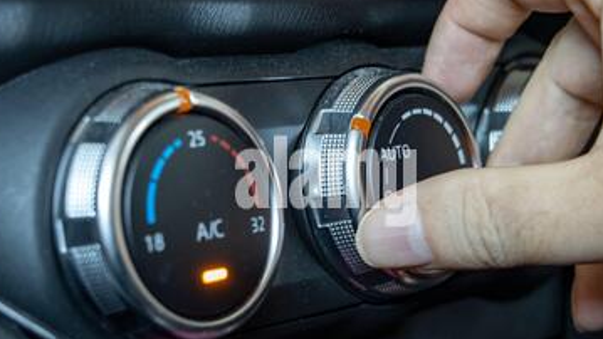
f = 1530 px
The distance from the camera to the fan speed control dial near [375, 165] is 36.5 cm.
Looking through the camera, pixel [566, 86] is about 41.0 cm away.
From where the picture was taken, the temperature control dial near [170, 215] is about 32.6 cm away.
